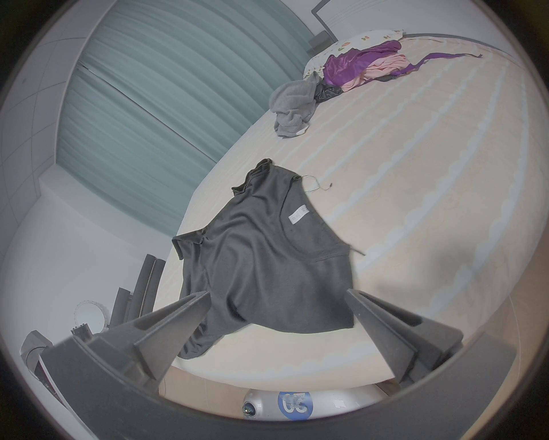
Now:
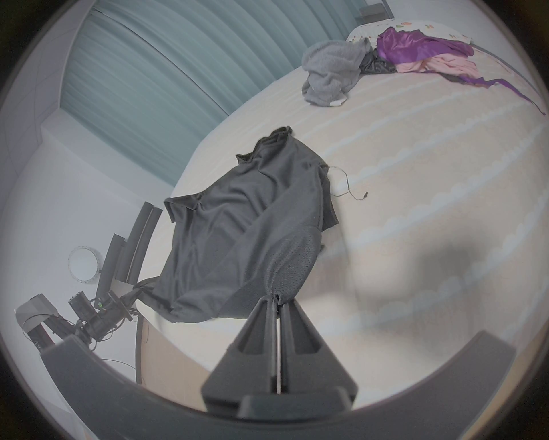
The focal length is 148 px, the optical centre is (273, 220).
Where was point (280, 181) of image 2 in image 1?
[270, 197]
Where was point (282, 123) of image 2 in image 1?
[264, 157]
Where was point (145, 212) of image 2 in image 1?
[148, 264]
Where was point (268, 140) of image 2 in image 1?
[255, 171]
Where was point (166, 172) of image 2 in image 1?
[165, 224]
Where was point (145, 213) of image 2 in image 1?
[148, 265]
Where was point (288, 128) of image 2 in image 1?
[269, 159]
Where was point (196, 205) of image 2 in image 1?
[202, 239]
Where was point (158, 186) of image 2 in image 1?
[158, 238]
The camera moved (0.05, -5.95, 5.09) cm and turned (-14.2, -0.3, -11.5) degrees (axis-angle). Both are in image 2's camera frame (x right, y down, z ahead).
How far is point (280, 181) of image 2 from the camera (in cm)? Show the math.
Match in image 1: (270, 197)
Lens distortion: small
With the camera's turn undone = (270, 197) rotated by (14.2, 0.3, 11.5) degrees = (279, 157)
Shift in y = 157 − 181 = -24 px
Pixels from centre = 157 − 220 = -63 px
Depth = (focal length × move down − pixels from centre × move ahead) ÷ shift = (148 × (-5.95) − (-63) × 5.09) ÷ (-24) = (-880.6 − (-320.67)) ÷ (-24) = -559.93 ÷ (-24) = 23.3 cm
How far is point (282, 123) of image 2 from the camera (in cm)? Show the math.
Match in image 1: (264, 157)
Lens distortion: too large to triangulate
Depth ≈ 35.3 cm
